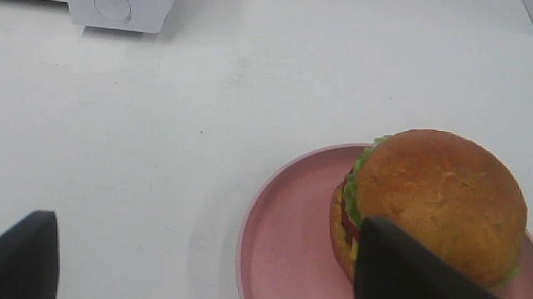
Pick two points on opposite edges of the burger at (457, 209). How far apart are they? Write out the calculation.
Physical span ≈ 12.9 cm
Edges: (333, 201), (527, 214)
Apparent span = sqrt((527 - 333)^2 + (214 - 201)^2) = 194 px
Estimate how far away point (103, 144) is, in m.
0.453
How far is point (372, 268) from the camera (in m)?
0.115
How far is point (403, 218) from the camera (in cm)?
28.8
